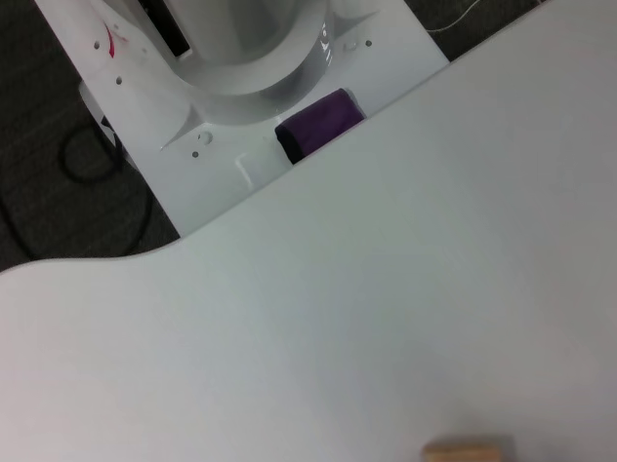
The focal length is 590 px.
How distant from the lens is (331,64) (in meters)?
0.768

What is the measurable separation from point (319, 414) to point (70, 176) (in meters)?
0.949

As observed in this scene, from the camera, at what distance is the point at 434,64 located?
75.9 cm

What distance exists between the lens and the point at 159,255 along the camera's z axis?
0.666 ft

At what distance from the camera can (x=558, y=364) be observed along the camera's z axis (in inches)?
7.32

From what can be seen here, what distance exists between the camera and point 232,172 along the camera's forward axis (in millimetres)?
749

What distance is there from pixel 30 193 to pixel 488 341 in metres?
1.004

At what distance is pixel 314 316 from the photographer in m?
0.195

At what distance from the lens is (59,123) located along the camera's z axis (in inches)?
41.26

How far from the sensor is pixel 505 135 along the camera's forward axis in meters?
0.200

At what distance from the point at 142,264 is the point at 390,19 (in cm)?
65.4

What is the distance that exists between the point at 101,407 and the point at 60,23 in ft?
2.416

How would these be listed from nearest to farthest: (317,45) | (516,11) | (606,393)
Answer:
(606,393) → (317,45) → (516,11)

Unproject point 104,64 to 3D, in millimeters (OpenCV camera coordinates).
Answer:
(-264, -216, 778)

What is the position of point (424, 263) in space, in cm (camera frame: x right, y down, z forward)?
(3.8, 1.1, 19.5)

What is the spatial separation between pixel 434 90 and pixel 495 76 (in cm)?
2.1

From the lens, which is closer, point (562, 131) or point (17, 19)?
point (562, 131)

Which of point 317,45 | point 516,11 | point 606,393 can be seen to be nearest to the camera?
point 606,393

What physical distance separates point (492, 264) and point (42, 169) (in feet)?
3.277

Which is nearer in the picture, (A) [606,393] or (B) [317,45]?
(A) [606,393]

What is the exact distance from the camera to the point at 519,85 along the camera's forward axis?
202mm

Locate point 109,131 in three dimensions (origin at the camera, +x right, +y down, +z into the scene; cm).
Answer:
(-27.3, -13.8, 82.1)
